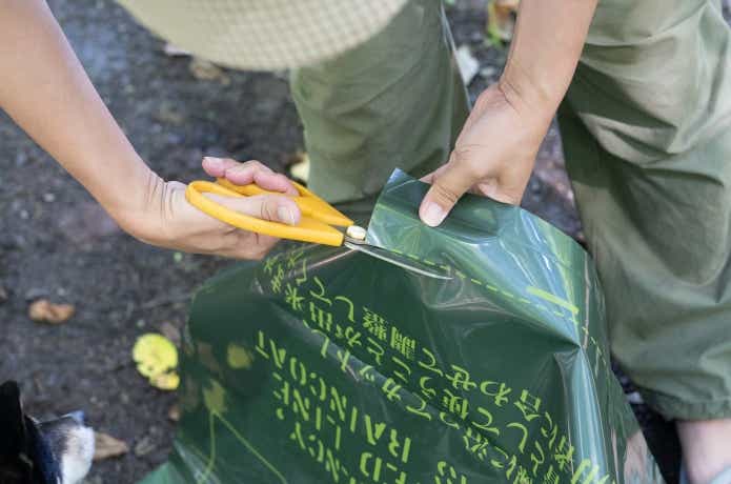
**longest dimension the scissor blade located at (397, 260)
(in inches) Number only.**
3.0

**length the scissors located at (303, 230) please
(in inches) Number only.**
7.5

